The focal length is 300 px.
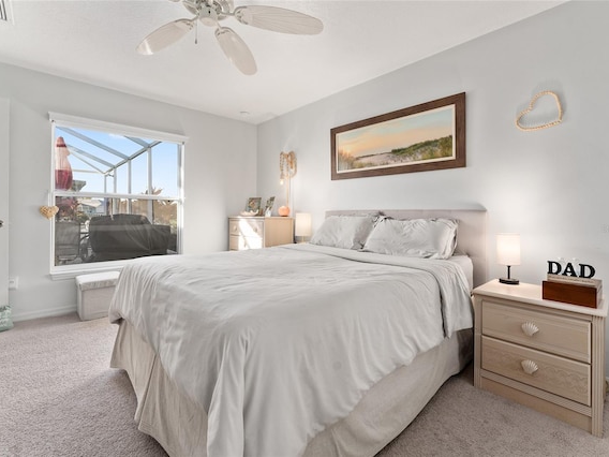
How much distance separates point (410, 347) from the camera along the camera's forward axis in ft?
4.93

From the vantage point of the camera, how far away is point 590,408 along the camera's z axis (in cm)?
158

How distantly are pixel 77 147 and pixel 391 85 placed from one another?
3.57 meters

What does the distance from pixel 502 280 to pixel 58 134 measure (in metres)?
4.52

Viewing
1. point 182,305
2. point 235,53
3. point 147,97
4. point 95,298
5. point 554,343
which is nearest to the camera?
point 182,305

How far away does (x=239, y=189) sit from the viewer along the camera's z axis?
15.7ft

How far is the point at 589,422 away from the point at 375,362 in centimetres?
127

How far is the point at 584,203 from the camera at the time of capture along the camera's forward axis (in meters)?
2.09

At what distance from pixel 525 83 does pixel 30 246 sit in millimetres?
4776

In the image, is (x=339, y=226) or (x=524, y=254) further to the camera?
(x=339, y=226)

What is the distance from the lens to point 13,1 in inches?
82.8

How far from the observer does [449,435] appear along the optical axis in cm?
154

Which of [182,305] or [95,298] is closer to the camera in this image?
[182,305]

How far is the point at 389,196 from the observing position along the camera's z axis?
3.19 m

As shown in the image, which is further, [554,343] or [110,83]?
[110,83]

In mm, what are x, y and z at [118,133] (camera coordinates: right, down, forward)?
(-2266, -1154, 3614)

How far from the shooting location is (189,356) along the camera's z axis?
109cm

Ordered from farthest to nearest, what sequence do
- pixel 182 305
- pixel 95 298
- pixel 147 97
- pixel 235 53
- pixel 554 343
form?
pixel 147 97 > pixel 95 298 > pixel 235 53 > pixel 554 343 > pixel 182 305

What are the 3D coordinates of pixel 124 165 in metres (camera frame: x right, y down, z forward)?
(-2.27, -0.79, 3.75)

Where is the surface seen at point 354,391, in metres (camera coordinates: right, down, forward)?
(0.19, 0.63, 1.18)

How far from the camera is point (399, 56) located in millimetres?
2874

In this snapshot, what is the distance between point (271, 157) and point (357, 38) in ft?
7.81

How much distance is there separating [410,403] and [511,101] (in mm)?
2334
